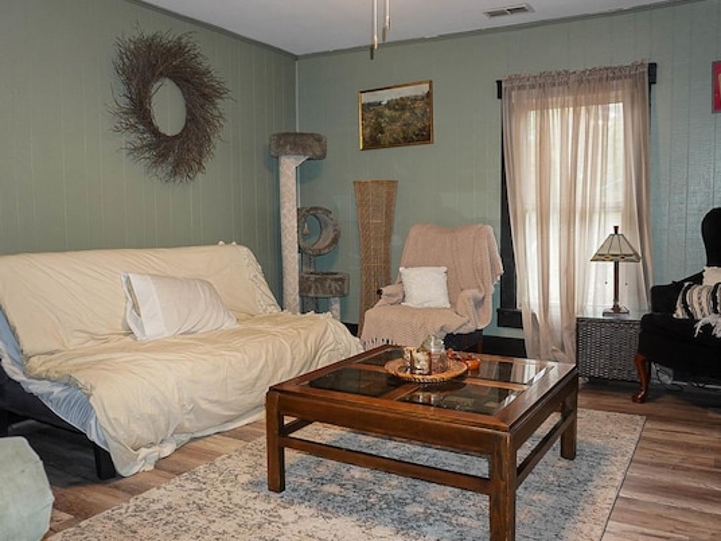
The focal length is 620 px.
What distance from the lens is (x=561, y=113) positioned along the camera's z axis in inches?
167

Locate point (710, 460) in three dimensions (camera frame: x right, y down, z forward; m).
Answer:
(1.53, 0.83, 2.65)

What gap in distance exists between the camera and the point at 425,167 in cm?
488

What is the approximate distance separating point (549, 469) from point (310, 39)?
145 inches

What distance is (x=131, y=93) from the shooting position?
3.90m

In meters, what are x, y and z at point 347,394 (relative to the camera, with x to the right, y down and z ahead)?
(-0.05, 0.46, 2.29)

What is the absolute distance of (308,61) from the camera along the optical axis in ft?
17.5

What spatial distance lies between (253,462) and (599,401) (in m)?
2.04

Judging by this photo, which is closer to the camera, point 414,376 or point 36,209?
point 414,376

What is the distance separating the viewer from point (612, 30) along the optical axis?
412 cm

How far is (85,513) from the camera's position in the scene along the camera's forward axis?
90.9 inches

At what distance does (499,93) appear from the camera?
4524 mm

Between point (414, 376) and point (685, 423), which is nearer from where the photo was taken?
point (414, 376)

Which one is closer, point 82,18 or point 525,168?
point 82,18

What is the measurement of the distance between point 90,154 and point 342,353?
1.92m

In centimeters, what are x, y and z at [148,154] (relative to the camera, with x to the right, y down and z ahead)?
(-137, -75, 407)

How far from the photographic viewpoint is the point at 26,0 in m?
3.37

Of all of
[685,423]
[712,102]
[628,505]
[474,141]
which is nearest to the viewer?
[628,505]

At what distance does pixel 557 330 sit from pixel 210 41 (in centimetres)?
325

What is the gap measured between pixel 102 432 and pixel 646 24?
13.1 feet

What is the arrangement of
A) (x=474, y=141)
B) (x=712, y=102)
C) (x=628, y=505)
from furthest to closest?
1. (x=474, y=141)
2. (x=712, y=102)
3. (x=628, y=505)

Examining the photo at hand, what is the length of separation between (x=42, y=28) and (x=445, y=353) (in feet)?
9.24

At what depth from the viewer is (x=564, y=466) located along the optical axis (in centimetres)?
263
